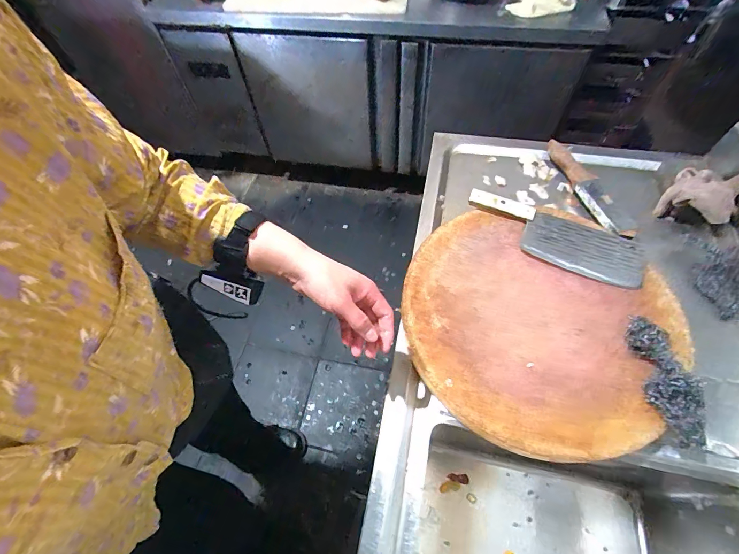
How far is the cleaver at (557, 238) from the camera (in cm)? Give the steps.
Endpoints: (468, 201), (644, 260)
Actual span ≈ 32.1 cm
Span in pixels = √((644 - 468)² + (260 - 201)²) = 186 px
Focal length ≈ 350 px
Depth = focal length · actual span / span in pixels = 350 · 32.1 / 186 = 60.4 cm
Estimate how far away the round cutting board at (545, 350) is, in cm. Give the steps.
Endpoints: (407, 268), (691, 367)
Actual span ≈ 45.3 cm
Span in pixels = √((691 - 407)² + (367 - 268)²) = 301 px
Depth = focal length · actual span / span in pixels = 350 · 45.3 / 301 = 52.7 cm
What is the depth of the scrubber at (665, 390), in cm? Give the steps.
Endpoints: (628, 324), (705, 438)
Actual span ≈ 18.3 cm
Span in pixels = √((705 - 628)² + (438 - 324)²) = 138 px
Depth = focal length · actual span / span in pixels = 350 · 18.3 / 138 = 46.4 cm
